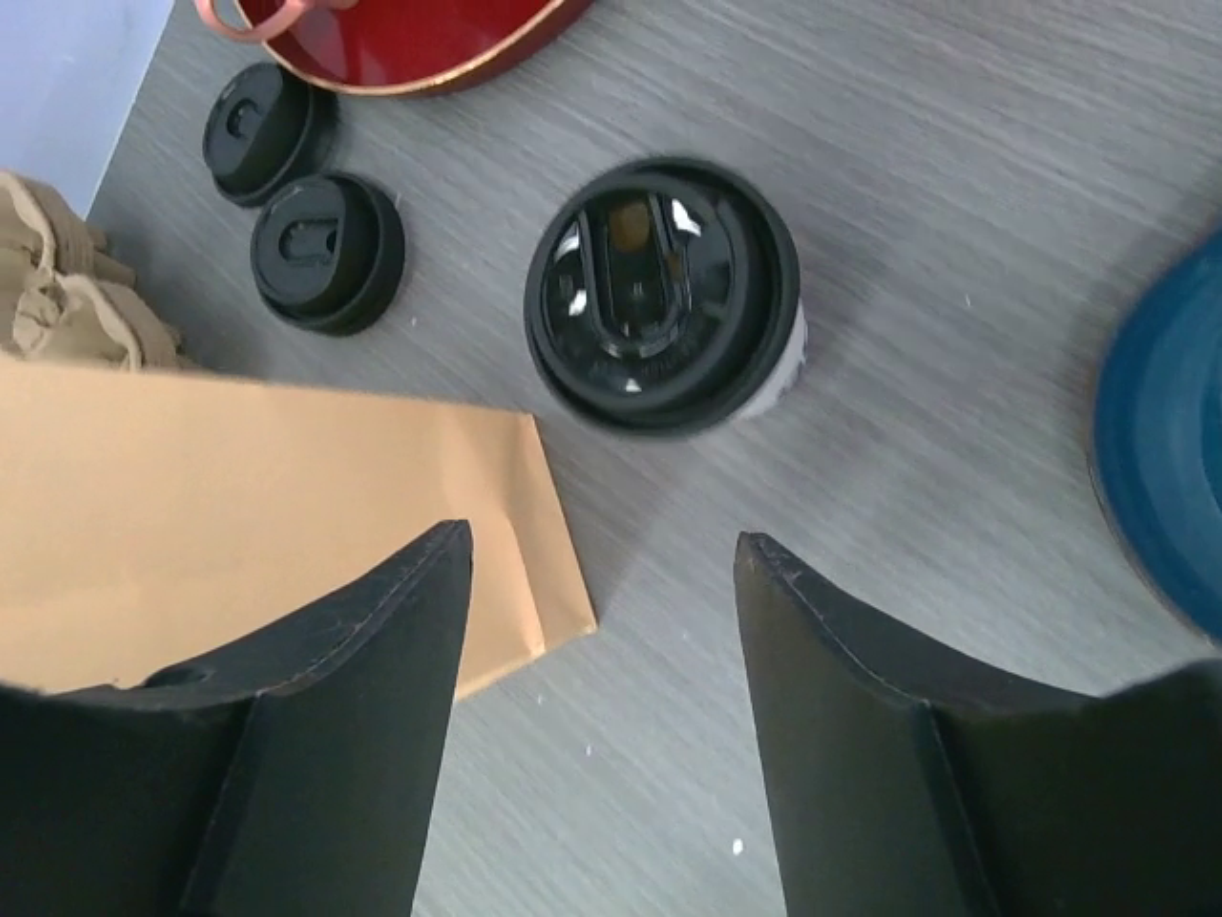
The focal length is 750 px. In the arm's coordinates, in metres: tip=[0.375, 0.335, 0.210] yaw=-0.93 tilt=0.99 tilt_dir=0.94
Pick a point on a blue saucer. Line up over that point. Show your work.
Blue saucer: pixel (1159, 373)
Spot straight below the gripper: (787, 521)
Error right in the image ≈ 0.130 m
Error up in the image ≈ 0.053 m
Image right, in the arm's axes = (cos(yaw), sin(yaw)) = (cos(-0.93), sin(-0.93)) = (0.598, -0.802)
Image up, in the arm's axes = (-sin(yaw), cos(yaw)) = (0.802, 0.598)
Move = error right × image right + error up × image up = 0.130 × (0.598, -0.802) + 0.053 × (0.802, 0.598) = (0.120, -0.073) m
Target = tip + move = (0.375, 0.335) + (0.120, -0.073) = (0.495, 0.262) m
Length of the move = √(0.120² + (-0.073)²) = 0.140 m
Already lined up (within 0.02 m)? 0.140 ≥ 0.02, so no
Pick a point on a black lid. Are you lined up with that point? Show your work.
Black lid: pixel (270, 128)
Spot straight below the gripper: (787, 521)
Error right in the image ≈ -0.268 m
Error up in the image ≈ 0.207 m
Image right, in the arm's axes = (cos(yaw), sin(yaw)) = (cos(-0.93), sin(-0.93)) = (0.598, -0.802)
Image up, in the arm's axes = (-sin(yaw), cos(yaw)) = (0.802, 0.598)
Move = error right × image right + error up × image up = -0.268 × (0.598, -0.802) + 0.207 × (0.802, 0.598) = (0.006, 0.339) m
Target = tip + move = (0.375, 0.335) + (0.006, 0.339) = (0.381, 0.674) m
Length of the move = √(0.006² + 0.339²) = 0.339 m
Lined up (within 0.02 m)? 0.339 ≥ 0.02, so no
